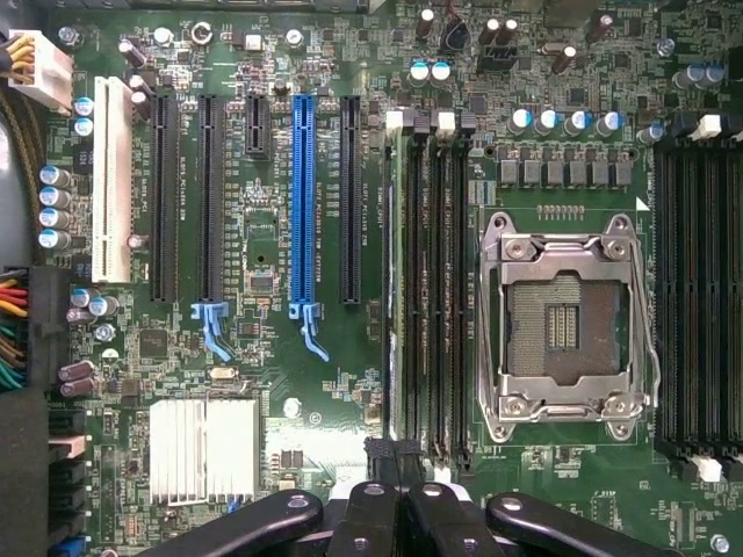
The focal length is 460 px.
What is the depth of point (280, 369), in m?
0.205
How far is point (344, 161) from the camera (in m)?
0.199
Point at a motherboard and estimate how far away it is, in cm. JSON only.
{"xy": [442, 225], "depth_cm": 20.6}
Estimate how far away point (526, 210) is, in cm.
20.9
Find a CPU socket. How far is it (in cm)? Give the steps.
Location: (563, 319)
Edges: (568, 234), (568, 421)
Apparent size = 421 - 234 = 187 px
Real size ≈ 8.4 cm
Distance = focal length * real size / apparent size = 460 * 8.4 / 187 = 20.7 cm
